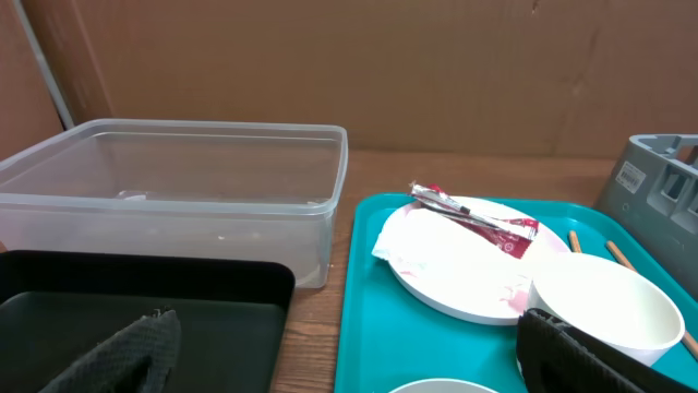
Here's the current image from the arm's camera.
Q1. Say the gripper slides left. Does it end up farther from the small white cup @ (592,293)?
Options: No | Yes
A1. Yes

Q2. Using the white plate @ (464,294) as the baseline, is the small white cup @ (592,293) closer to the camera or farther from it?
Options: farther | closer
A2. closer

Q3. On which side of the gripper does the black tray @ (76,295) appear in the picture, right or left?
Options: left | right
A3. left

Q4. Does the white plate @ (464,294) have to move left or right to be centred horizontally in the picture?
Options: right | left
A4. left

